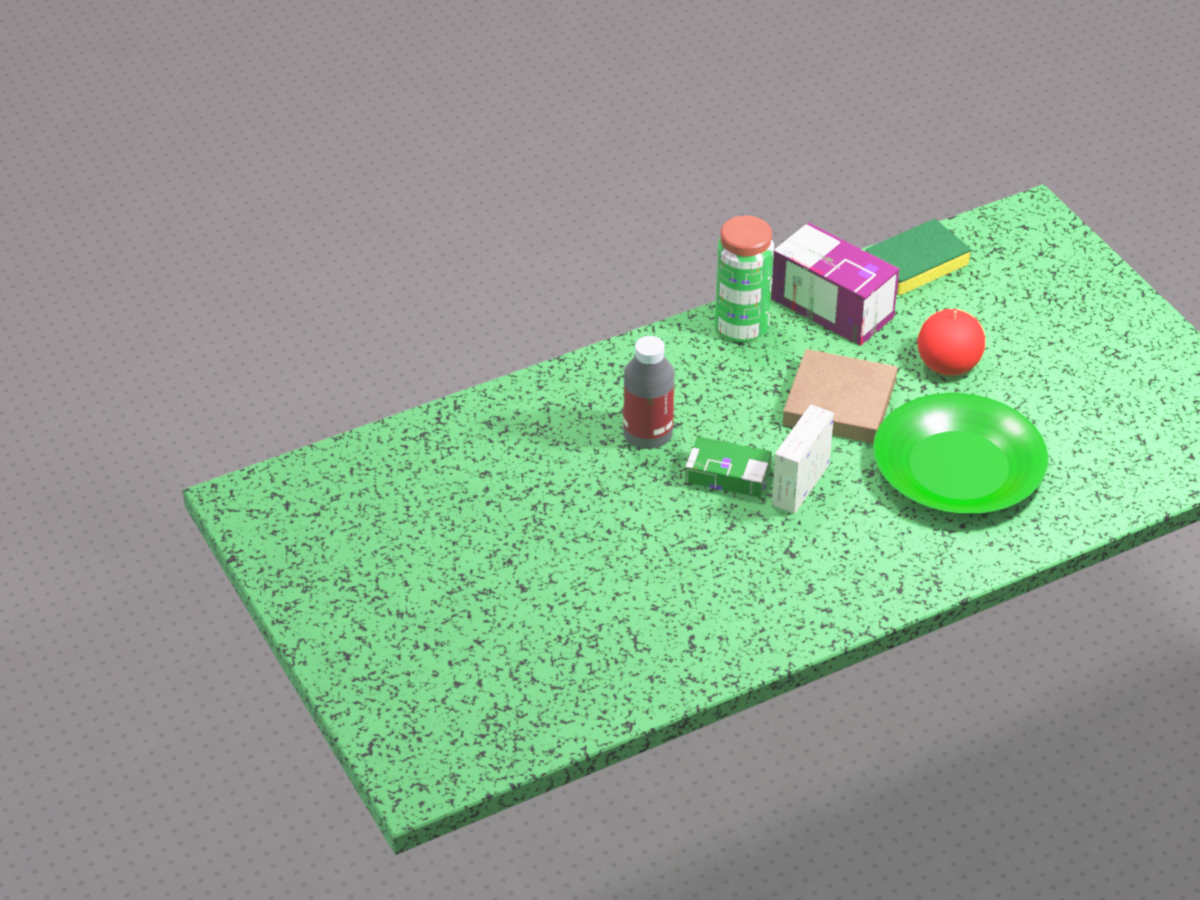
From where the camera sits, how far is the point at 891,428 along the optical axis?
2958 mm

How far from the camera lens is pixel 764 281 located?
9.938 feet

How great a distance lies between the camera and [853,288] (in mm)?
3041

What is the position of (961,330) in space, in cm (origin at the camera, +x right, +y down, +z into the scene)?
(39.8, -13.2, 300.2)

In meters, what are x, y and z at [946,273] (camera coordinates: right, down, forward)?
(0.403, -0.205, 3.171)

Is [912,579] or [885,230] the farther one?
[885,230]

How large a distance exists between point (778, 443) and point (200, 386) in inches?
56.11

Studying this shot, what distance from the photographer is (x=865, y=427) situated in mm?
2954

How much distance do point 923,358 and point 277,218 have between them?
1.684m

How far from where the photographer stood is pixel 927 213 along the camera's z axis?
444.9cm

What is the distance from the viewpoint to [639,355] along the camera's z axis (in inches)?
113.73

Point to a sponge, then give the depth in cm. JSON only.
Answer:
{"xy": [922, 254], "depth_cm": 316.1}

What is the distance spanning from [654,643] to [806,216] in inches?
71.07

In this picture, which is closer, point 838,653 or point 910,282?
point 838,653

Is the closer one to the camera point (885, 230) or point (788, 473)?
point (788, 473)

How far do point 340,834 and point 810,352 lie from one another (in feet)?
3.160

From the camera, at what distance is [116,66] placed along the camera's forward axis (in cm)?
473.5

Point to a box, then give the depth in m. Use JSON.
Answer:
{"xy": [728, 466], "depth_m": 2.906}

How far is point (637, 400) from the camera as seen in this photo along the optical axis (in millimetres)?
2914
